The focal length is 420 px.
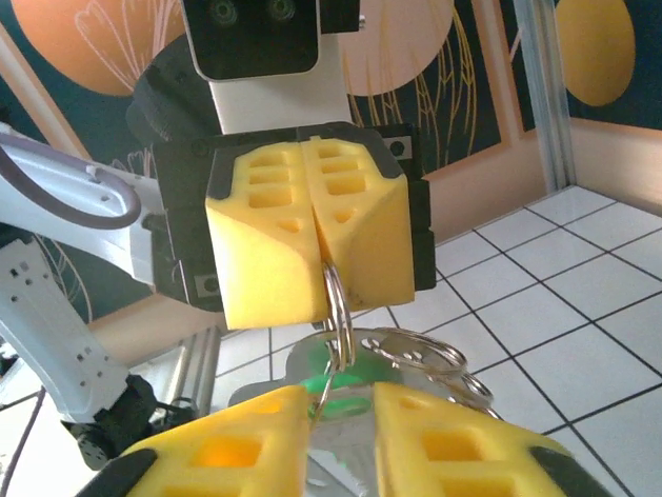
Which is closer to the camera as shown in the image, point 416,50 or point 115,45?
point 115,45

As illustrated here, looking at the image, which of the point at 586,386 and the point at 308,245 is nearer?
the point at 308,245

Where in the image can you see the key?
(331, 383)

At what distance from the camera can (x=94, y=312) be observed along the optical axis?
0.77 metres

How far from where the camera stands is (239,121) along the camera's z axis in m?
0.16

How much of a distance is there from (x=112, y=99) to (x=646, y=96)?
76.7cm

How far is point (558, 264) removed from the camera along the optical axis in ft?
1.90

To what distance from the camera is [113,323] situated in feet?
2.56

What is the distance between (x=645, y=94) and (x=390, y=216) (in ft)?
2.12

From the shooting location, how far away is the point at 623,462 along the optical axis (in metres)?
0.34

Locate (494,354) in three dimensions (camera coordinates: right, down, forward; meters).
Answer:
(0.193, 0.125, 0.489)

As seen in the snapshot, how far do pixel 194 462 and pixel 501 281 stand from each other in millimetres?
594

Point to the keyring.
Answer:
[335,301]

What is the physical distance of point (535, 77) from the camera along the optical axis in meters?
0.71

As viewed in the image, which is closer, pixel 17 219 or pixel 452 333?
pixel 17 219

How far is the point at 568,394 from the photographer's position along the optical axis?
40.8 centimetres

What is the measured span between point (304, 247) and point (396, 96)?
2.232 ft

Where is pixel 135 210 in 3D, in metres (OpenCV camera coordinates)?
(-0.124, -0.024, 0.262)

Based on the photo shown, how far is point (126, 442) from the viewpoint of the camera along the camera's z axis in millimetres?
458
